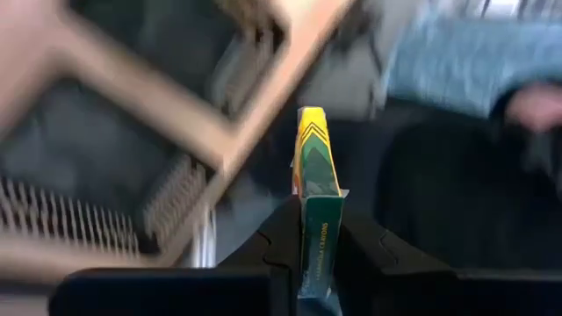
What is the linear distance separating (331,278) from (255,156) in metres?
0.301

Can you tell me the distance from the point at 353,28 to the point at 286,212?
35.3 cm

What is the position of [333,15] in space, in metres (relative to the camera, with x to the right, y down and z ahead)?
(0.069, -0.198, 0.385)

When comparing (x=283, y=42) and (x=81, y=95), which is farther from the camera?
(x=283, y=42)

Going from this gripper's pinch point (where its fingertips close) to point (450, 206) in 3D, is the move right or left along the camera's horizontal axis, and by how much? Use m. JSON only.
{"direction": "right", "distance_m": 0.297}

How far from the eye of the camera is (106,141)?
0.811 ft

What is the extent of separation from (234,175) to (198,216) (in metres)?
0.068

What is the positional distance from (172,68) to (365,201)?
1.600 ft

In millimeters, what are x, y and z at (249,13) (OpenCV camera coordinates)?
(-35, -155, 298)

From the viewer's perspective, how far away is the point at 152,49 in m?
0.250

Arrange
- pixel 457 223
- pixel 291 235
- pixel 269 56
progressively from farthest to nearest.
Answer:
pixel 457 223 → pixel 269 56 → pixel 291 235

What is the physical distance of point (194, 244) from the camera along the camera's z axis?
343 millimetres

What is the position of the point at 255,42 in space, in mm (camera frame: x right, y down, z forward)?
(-31, -130, 314)

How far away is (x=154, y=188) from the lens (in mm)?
287

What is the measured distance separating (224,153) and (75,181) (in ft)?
0.494

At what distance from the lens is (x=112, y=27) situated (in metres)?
0.224

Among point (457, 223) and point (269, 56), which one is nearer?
point (269, 56)

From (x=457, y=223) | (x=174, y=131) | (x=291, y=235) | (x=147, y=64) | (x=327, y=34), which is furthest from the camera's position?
(x=457, y=223)

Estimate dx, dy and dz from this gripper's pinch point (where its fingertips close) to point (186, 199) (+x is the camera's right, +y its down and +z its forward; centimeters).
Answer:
(-10.5, 1.9, 17.1)

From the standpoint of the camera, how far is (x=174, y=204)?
28.3 cm

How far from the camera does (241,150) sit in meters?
0.362

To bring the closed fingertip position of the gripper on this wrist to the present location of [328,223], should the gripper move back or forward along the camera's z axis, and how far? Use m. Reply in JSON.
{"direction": "back", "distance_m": 0.030}

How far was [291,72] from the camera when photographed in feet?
1.218

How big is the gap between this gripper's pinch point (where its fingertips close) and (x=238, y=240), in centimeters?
32.7

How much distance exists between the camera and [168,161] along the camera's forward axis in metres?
0.288

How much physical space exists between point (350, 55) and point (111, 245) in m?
0.351

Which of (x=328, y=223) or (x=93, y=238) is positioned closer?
(x=328, y=223)
